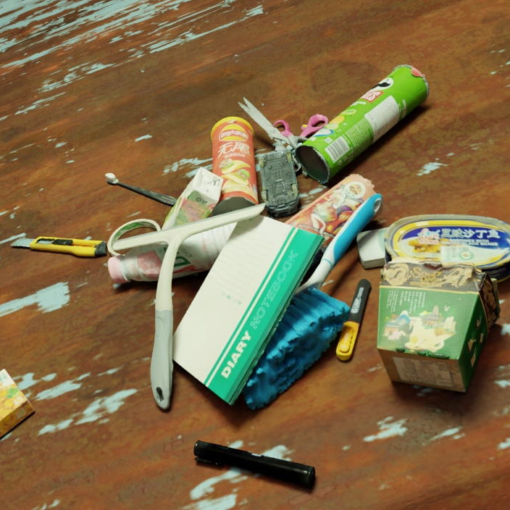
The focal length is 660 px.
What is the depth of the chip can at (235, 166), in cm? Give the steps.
Edge pixels: (234, 116), (236, 210)
True size across the view ≈ 14.5 cm
Apparent size = √((236 − 234)² + (210 − 116)²) = 94 px
Distance from the camera = focal length × true size / apparent size = 660 × 14.5 / 94 = 101.8 cm
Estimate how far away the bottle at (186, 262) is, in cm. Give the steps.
Edge pixels: (107, 265), (231, 235)
True size across the view ≈ 17.9 cm
Apparent size = √((231 − 107)² + (265 − 235)²) = 128 px
Distance from the camera = focal length × true size / apparent size = 660 × 17.9 / 128 = 92.3 cm
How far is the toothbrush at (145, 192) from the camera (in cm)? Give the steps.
Edge pixels: (104, 176), (174, 203)
True size across the view ≈ 12.6 cm
Apparent size = √((174 − 104)² + (203 − 176)²) = 75 px
Distance from the camera = focal length × true size / apparent size = 660 × 12.6 / 75 = 110.9 cm
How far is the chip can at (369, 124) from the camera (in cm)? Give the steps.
Edge pixels: (304, 172), (422, 73)
True size across the view ≈ 23.7 cm
Apparent size = √((422 − 304)² + (172 − 73)²) = 154 px
Distance from the camera = focal length × true size / apparent size = 660 × 23.7 / 154 = 101.6 cm
